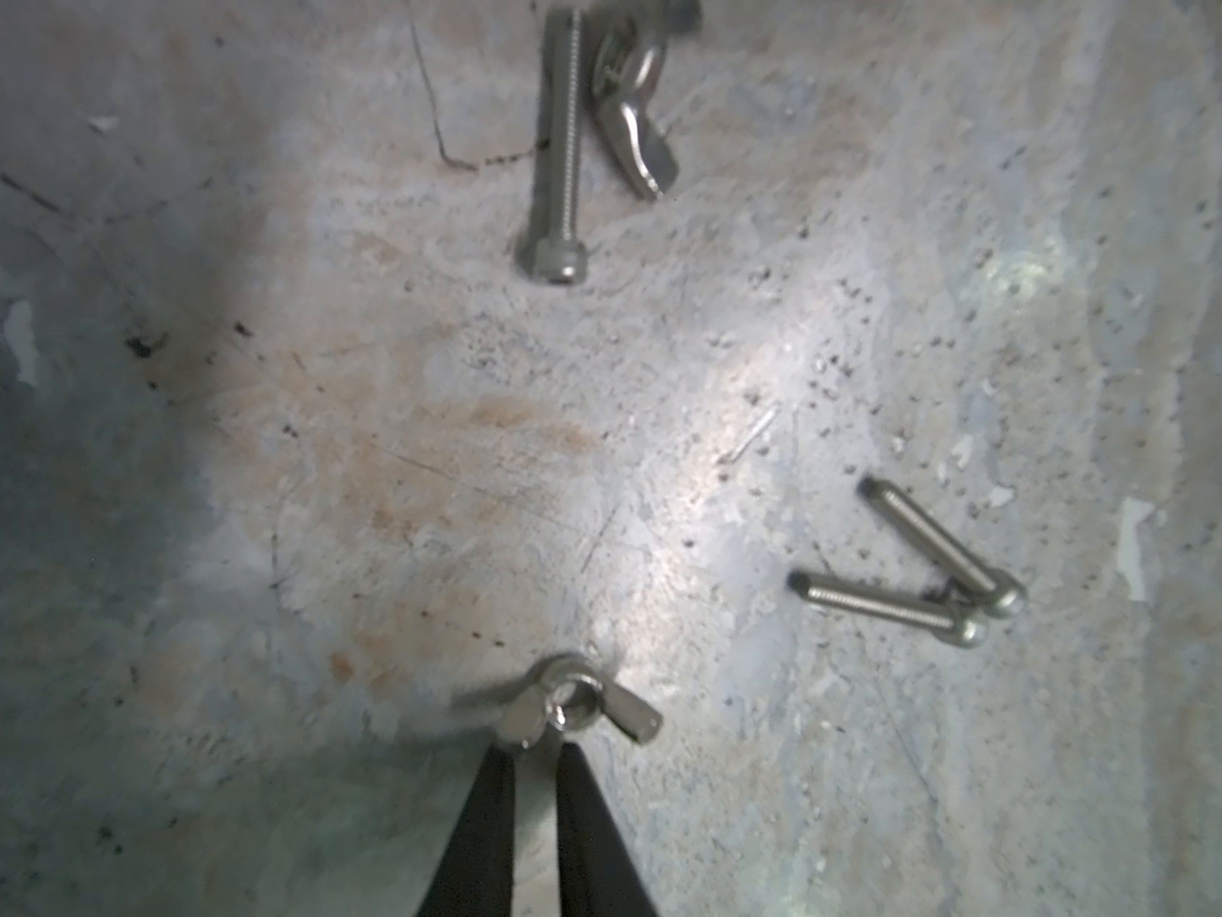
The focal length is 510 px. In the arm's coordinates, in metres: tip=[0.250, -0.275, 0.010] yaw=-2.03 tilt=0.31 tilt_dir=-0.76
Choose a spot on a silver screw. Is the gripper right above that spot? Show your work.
Silver screw: at (999, 594)
Where the gripper would land: (537, 753)
Offset right in the picture ~ 0.090 m
Offset up in the picture ~ 0.025 m
Picture right, in the arm's axes = (cos(yaw), sin(yaw)) = (cos(-2.03), sin(-2.03)) = (-0.443, -0.896)
Picture up, in the arm's axes = (-sin(yaw), cos(yaw)) = (0.896, -0.443)
Move = offset right * picture right + offset up * picture up = 0.090 * (-0.443, -0.896) + 0.025 * (0.896, -0.443) = (-0.017, -0.092) m
Target = tip + move = (0.250, -0.275) + (-0.017, -0.092) = (0.233, -0.367) m
Length of the move = sqrt((-0.017)**2 + (-0.092)**2) = 0.094 m
Lined up (within 0.02 m)? 0.094 >= 0.02, so no
